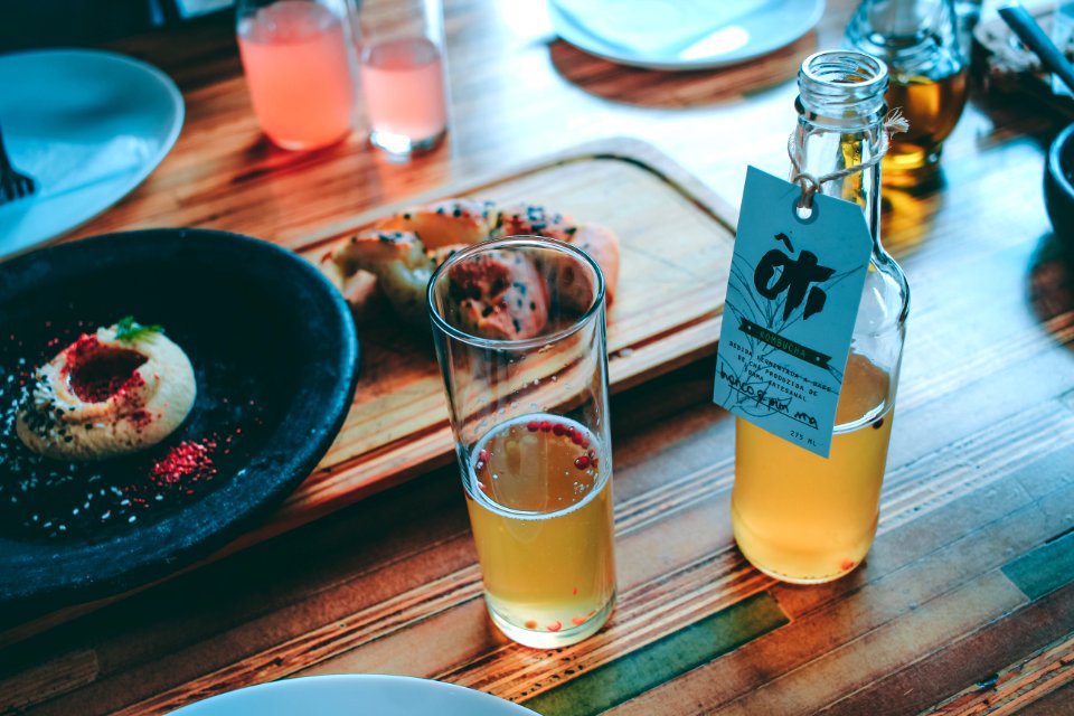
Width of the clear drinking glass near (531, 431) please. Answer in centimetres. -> Around 5.6 cm across.
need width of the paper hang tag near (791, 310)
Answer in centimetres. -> Somewhere near 4.5 cm.
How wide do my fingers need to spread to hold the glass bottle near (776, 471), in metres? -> Around 0.063 m across.
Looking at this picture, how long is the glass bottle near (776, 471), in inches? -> 7.8 in.
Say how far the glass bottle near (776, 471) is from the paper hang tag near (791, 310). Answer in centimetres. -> Close to 8.4 cm.
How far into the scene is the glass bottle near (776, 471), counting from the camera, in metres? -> I'd estimate 0.596 m.
